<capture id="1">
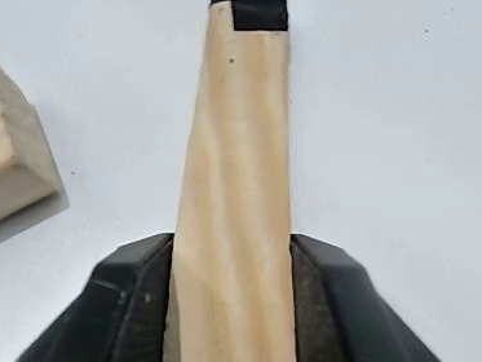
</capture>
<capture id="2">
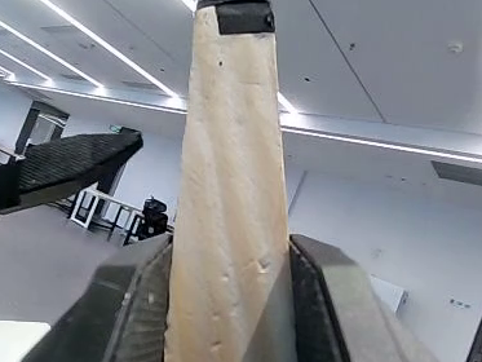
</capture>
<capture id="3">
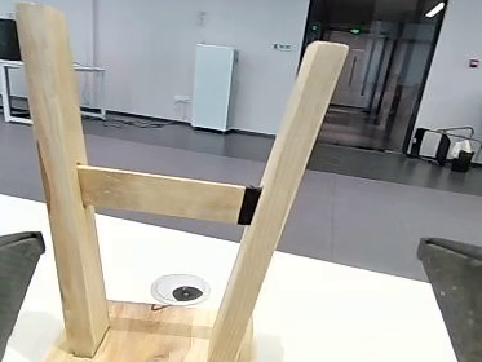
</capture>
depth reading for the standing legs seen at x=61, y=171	0.239 m.
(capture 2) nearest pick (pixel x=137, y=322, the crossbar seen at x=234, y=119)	Pixel x=137, y=322.
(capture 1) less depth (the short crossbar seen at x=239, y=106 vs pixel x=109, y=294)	Pixel x=109, y=294.
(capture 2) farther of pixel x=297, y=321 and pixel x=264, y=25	Pixel x=264, y=25.
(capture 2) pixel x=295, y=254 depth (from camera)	0.087 m.
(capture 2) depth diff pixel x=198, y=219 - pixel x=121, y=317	0.034 m.
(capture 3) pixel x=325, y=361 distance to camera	0.292 m.
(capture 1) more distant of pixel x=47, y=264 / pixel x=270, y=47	Pixel x=270, y=47.
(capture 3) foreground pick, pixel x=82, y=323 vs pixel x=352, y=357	Pixel x=82, y=323.
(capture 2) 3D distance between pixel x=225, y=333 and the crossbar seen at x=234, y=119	0.057 m.
